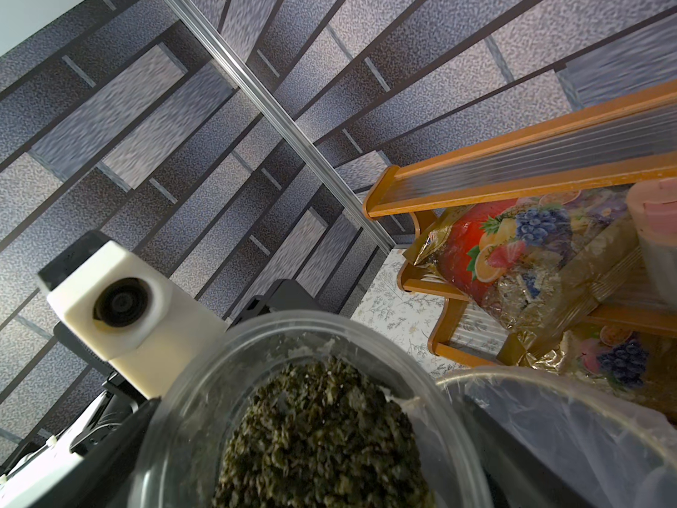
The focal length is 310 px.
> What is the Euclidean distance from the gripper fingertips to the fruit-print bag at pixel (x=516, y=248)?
approximately 371 mm
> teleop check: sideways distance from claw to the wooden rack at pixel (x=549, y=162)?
right by 244 mm
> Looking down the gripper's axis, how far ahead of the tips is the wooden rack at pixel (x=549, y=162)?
approximately 246 mm
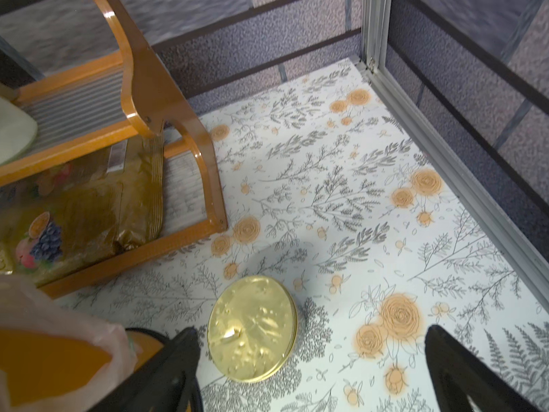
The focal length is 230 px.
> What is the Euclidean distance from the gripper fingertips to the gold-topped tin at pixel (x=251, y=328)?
approximately 137 mm
